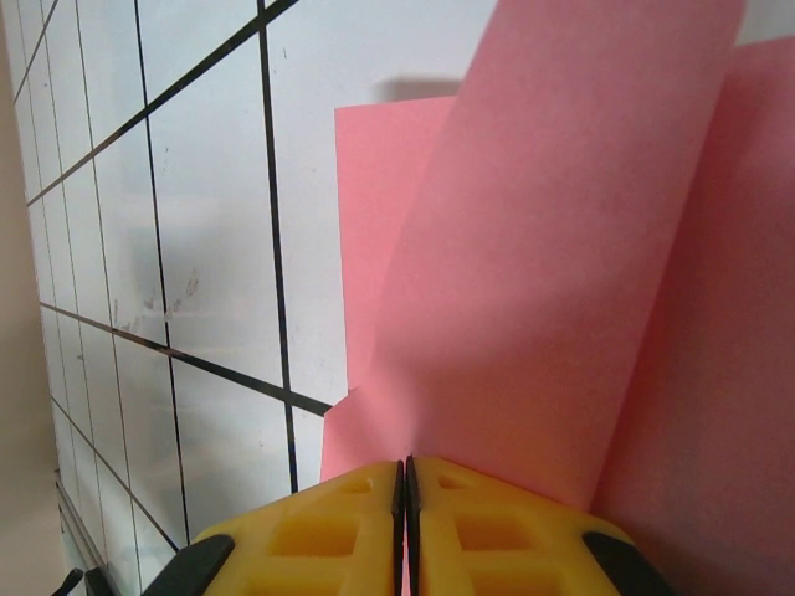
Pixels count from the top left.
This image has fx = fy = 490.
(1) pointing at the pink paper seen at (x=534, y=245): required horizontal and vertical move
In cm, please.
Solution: 1.8 to the right / 4.7 up
